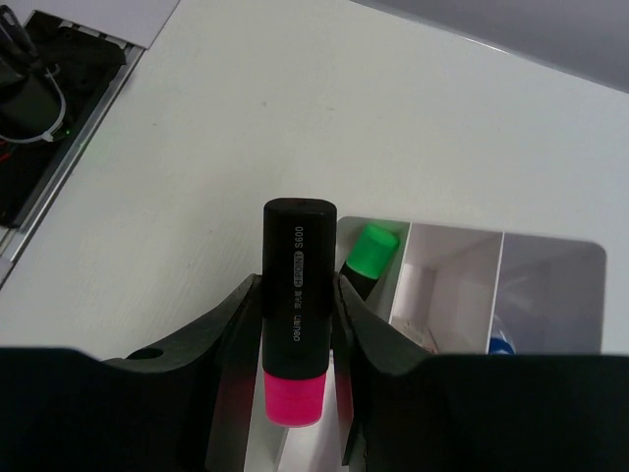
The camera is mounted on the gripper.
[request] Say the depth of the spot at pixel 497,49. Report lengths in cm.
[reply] 40.5 cm
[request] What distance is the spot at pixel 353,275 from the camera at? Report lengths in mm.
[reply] 272 mm
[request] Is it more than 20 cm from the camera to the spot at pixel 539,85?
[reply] yes
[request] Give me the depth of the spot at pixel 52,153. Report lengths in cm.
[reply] 33.9 cm
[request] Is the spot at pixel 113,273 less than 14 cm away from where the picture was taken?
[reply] no
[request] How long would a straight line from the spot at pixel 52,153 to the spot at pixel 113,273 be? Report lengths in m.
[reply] 0.125 m
